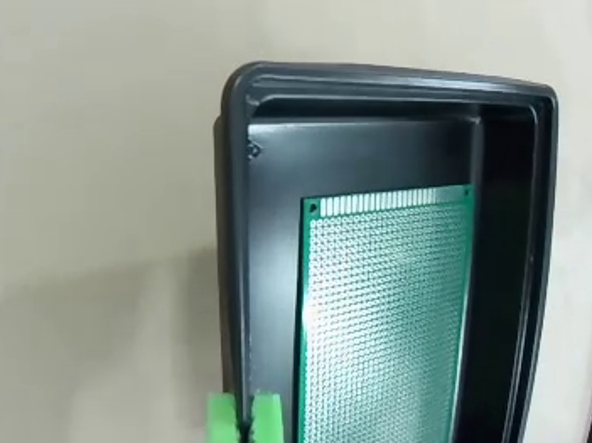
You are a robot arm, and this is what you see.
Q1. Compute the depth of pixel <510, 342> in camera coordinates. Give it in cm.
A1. 20.8 cm from the camera.

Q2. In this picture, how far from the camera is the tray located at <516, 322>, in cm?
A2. Close to 20.5 cm.

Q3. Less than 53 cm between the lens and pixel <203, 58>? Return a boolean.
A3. true

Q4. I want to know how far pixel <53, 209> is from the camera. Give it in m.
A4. It's 0.206 m away.

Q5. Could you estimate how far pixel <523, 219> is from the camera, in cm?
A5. Around 20.0 cm.

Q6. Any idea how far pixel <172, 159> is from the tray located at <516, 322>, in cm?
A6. Estimated: 14.2 cm.

